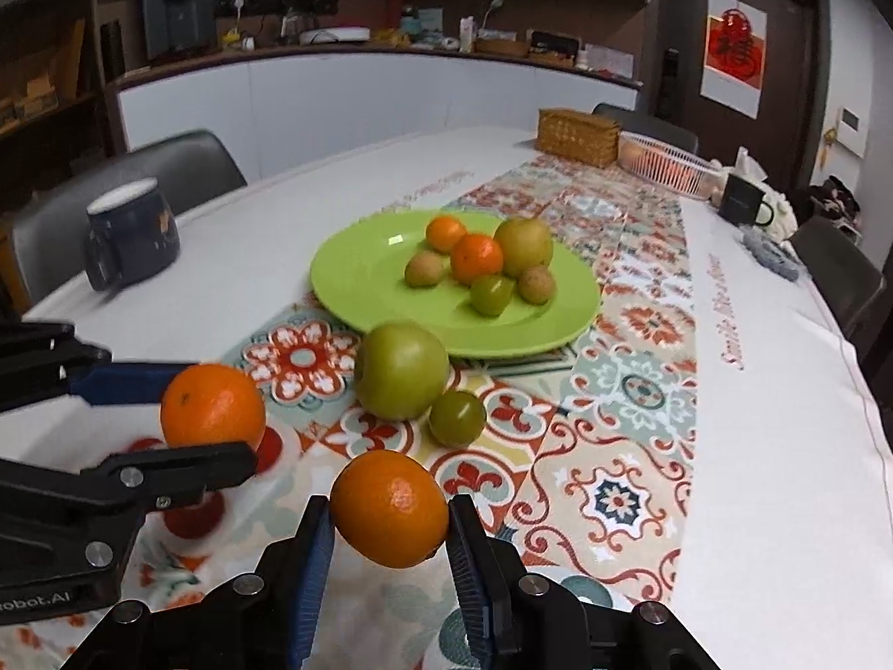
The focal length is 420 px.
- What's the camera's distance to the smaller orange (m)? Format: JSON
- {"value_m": 0.103}
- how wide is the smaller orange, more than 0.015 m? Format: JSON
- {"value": true}
